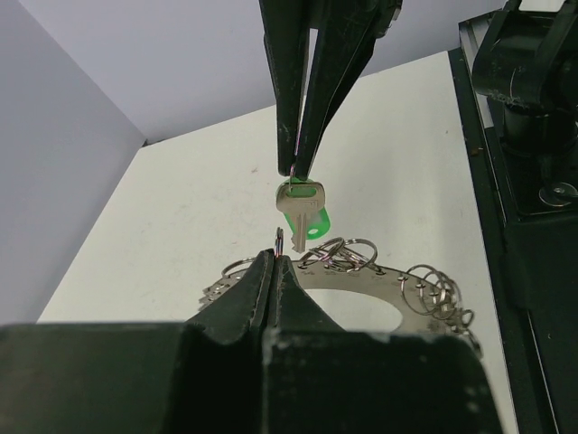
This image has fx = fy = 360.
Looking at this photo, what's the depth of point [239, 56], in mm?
692 mm
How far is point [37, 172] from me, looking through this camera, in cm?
66.2 cm
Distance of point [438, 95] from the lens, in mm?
512 mm
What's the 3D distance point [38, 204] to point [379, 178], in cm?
61.8 cm
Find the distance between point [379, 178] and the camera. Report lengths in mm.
463 mm
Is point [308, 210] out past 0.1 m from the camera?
yes
